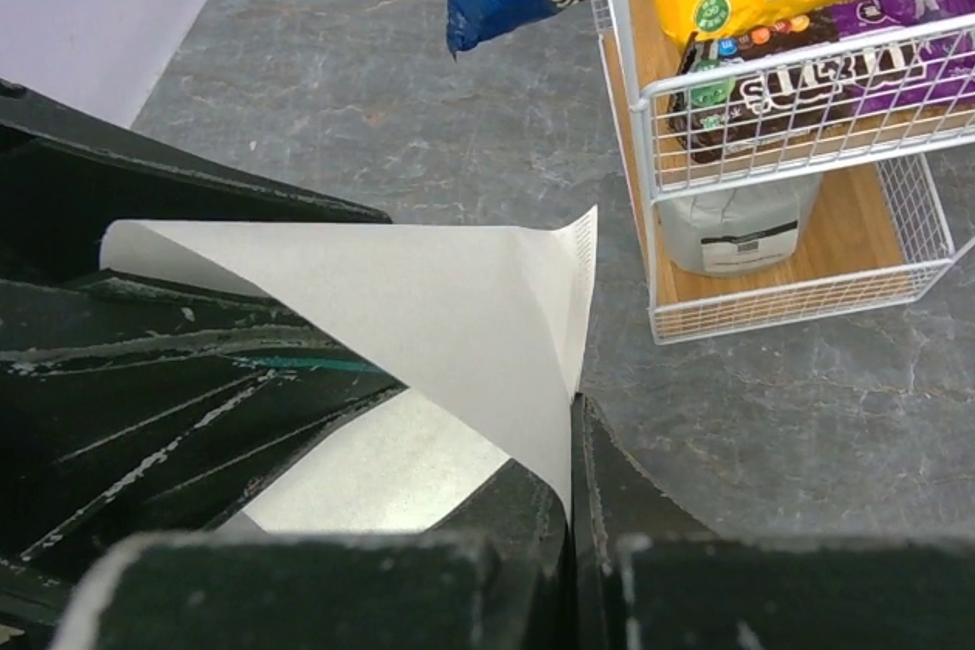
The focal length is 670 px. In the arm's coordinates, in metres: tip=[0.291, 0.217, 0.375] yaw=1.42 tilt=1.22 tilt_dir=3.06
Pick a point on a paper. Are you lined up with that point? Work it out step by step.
Paper: pixel (458, 302)
Spot straight below the gripper: (571, 412)
Error right in the image ≈ -0.017 m
Error up in the image ≈ 0.016 m
Image right, in the arm's axes = (cos(yaw), sin(yaw)) = (cos(1.42), sin(1.42)) = (0.150, 0.989)
Image up, in the arm's axes = (-sin(yaw), cos(yaw)) = (-0.989, 0.150)
Move = error right × image right + error up × image up = -0.017 × (0.150, 0.989) + 0.016 × (-0.989, 0.150) = (-0.018, -0.014) m
New position = tip + move = (0.291, 0.217) + (-0.018, -0.014) = (0.273, 0.203) m
Length of the move = √((-0.018)² + (-0.014)²) = 0.023 m
Lined up (within 0.02 m)? 0.023 ≥ 0.02, so no
